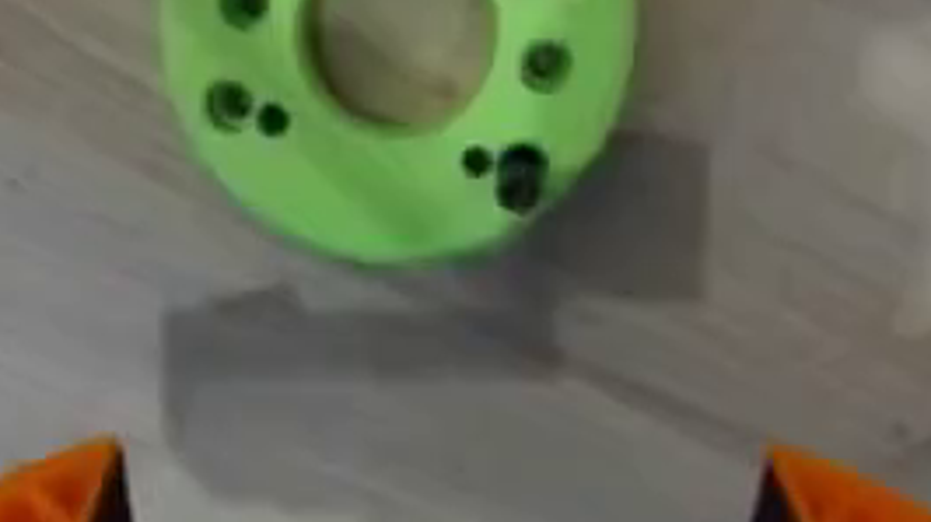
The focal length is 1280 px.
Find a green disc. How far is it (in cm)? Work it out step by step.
Pixel: (397, 194)
Opposite edges: (166, 54), (631, 54)
Size in pixels = 631 - 166 = 465 px
Physical size ≈ 8.9 cm
Depth = focal length × physical size / size in pixels = 1280 × 8.9 / 465 = 24.5 cm
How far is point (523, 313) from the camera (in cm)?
27.9
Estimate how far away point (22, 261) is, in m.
0.28
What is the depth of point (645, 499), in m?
0.29
